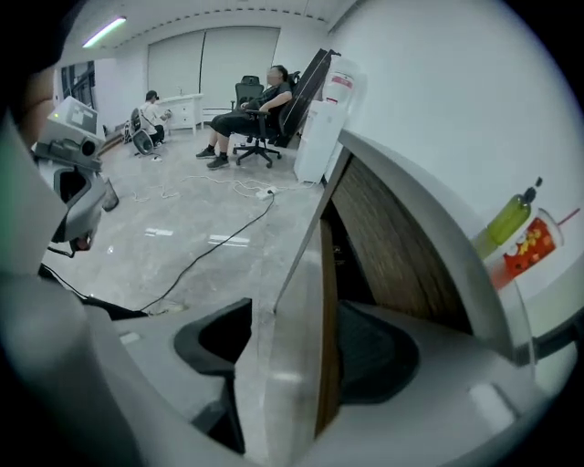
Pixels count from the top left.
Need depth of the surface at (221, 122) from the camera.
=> Roughly 105.1 cm
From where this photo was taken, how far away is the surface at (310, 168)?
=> Roughly 139.6 cm
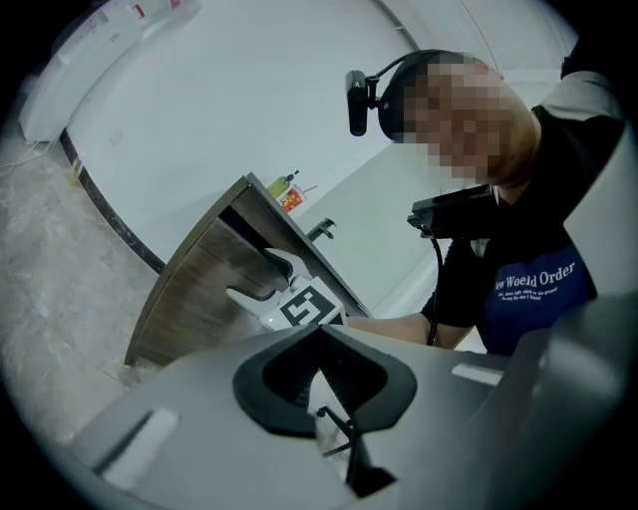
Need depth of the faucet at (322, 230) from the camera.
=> Roughly 74.6 cm
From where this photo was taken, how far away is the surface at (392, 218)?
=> Roughly 135.0 cm
